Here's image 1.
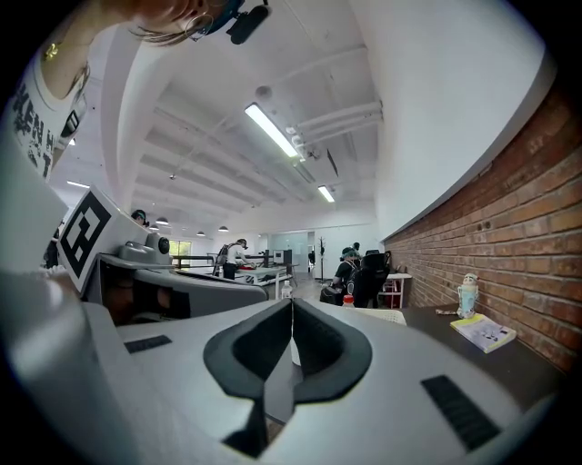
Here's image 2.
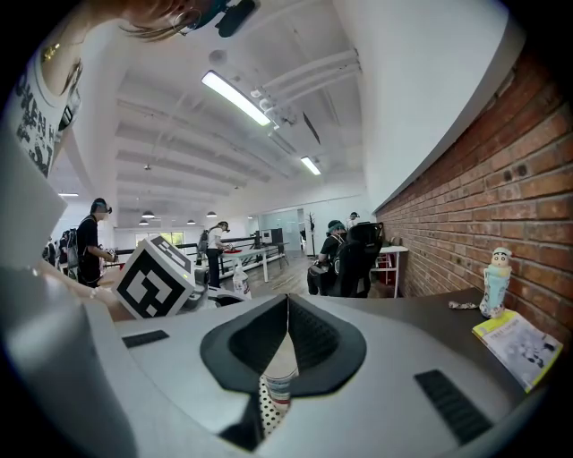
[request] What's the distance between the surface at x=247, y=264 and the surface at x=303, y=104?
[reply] About 4.7 m.
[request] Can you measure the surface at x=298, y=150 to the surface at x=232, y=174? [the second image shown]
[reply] About 3.2 m.
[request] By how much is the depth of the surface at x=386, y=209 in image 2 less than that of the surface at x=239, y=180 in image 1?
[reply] 2.0 m.
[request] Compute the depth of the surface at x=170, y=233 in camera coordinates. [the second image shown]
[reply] About 4.7 m.
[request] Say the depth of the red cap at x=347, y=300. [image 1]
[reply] About 0.4 m.
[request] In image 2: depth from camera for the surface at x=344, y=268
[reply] About 1.1 m.
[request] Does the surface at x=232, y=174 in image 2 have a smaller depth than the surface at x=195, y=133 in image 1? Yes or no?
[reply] No.
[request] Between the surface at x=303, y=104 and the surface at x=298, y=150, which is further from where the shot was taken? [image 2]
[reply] The surface at x=298, y=150.
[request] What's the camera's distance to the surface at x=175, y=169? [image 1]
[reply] About 3.1 m.
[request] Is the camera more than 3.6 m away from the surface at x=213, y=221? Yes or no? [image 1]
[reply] Yes.
